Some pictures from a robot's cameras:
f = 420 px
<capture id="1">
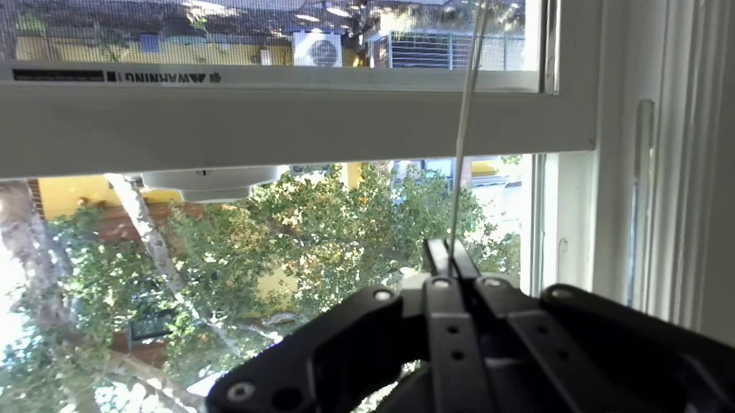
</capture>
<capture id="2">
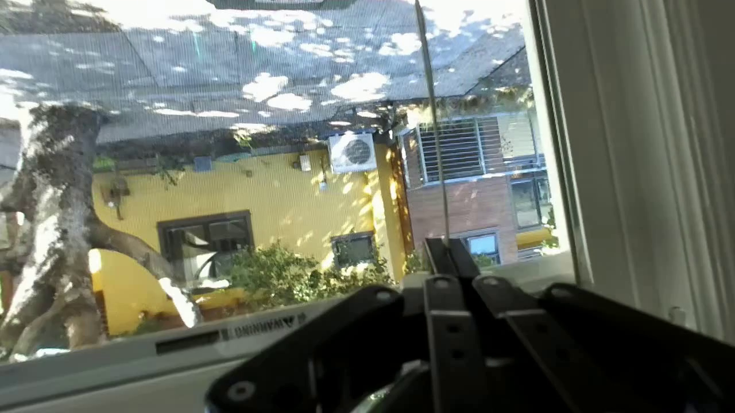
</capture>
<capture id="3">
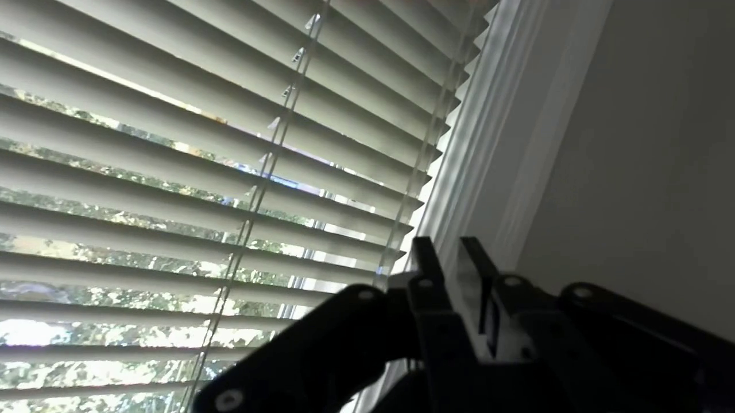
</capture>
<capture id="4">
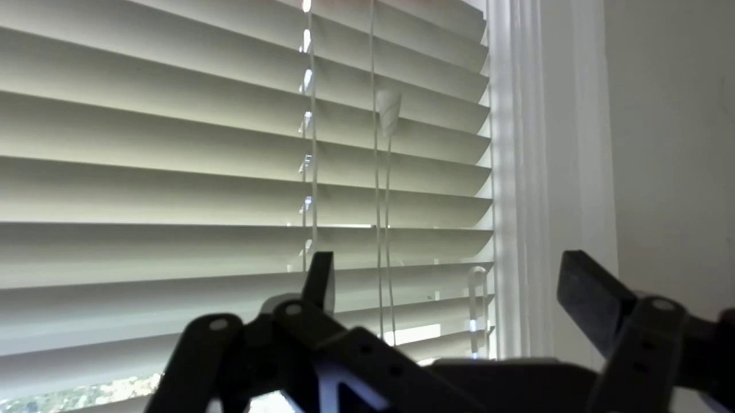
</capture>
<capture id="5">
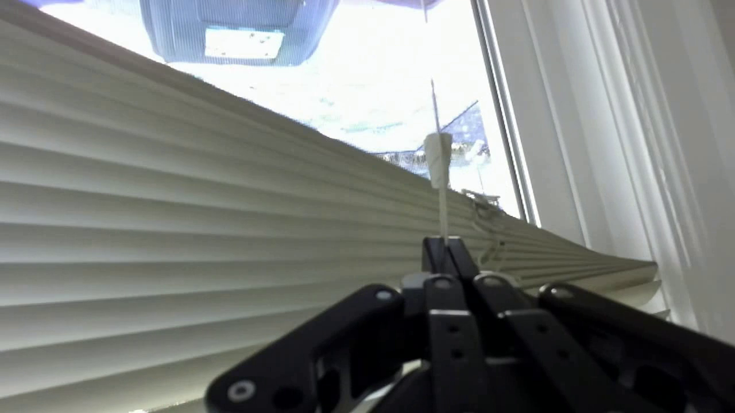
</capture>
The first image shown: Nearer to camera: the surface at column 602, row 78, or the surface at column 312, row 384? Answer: The surface at column 312, row 384, by the look of it.
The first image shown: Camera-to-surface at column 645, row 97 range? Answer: That's 29.7 cm.
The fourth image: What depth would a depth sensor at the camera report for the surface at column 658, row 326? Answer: Maybe 10.3 cm.
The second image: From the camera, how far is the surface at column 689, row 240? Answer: Estimated at 31.8 cm.
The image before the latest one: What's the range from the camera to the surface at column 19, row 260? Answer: Estimated at 15.2 cm.
